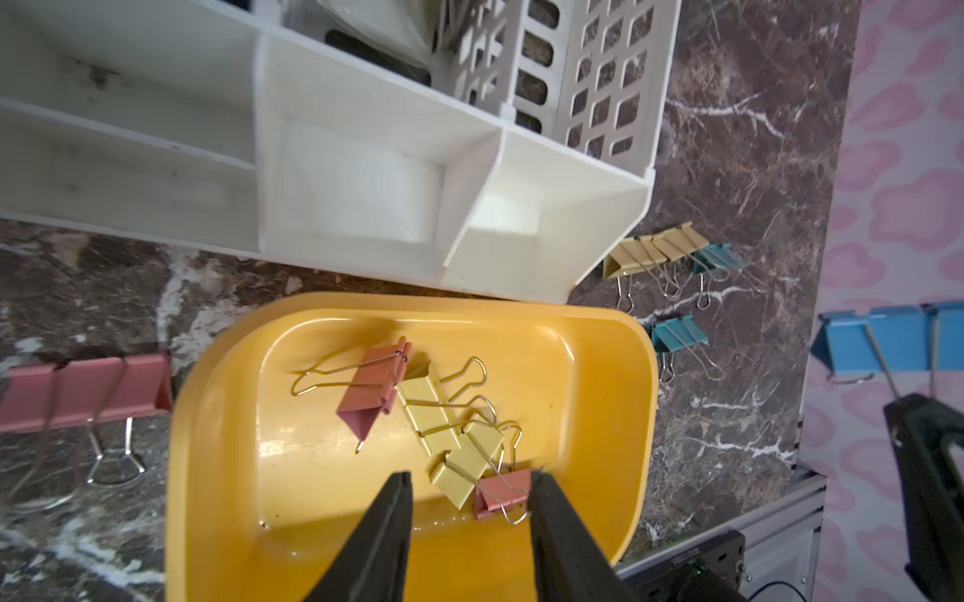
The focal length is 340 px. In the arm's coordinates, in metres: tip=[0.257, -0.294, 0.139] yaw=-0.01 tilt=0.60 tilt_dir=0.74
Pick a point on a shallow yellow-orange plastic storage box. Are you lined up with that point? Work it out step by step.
Shallow yellow-orange plastic storage box: pixel (272, 487)
Spot straight below the gripper: (381, 376)
Offset right in the image ≈ -0.059 m
Offset up in the image ≈ -0.051 m
Image right, in the arm's axes = (cos(yaw), sin(yaw)) = (cos(-0.01), sin(-0.01)) = (1.000, -0.010)
Image up, in the arm's axes = (-sin(yaw), cos(yaw)) = (0.010, 1.000)
Move = offset right · image right + offset up · image up = -0.059 · (1.000, -0.010) + (-0.051) · (0.010, 1.000) = (-0.060, -0.050) m
Target = tip + move = (0.257, -0.294) + (-0.060, -0.050) = (0.197, -0.344) m
Distance to move = √((-0.060)² + (-0.050)²) = 0.078 m
Lined up (within 0.02 m)? 0.078 ≥ 0.02, so no
